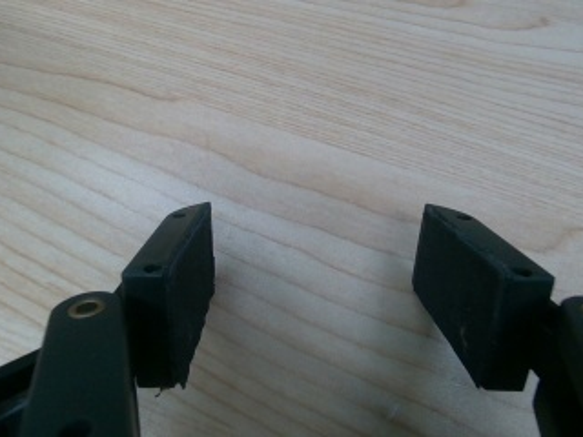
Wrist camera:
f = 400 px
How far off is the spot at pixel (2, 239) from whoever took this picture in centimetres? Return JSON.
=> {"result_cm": 11.5}
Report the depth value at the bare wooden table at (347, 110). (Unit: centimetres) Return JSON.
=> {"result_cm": 14.1}
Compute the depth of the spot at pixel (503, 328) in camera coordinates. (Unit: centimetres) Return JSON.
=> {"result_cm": 6.8}
